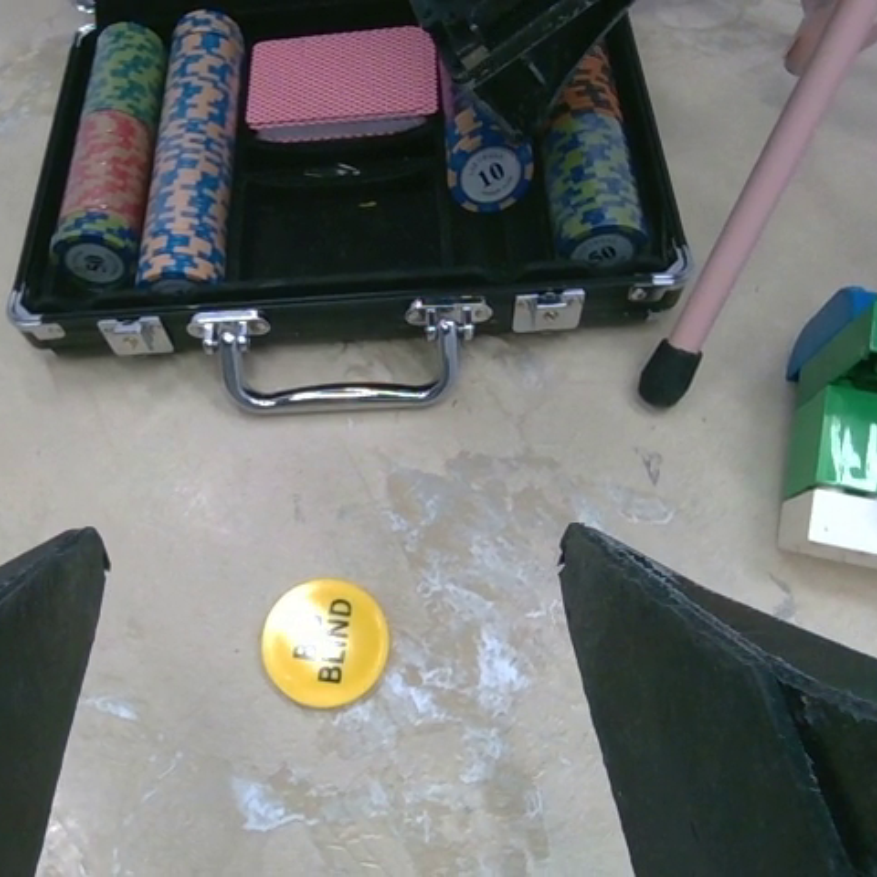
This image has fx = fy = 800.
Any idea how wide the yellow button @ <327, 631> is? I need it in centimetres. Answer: 4.9 cm
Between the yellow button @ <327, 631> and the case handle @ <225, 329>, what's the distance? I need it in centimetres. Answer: 13.4 cm
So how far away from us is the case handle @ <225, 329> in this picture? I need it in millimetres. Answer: 343 mm
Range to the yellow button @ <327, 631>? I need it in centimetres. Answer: 30.9 cm
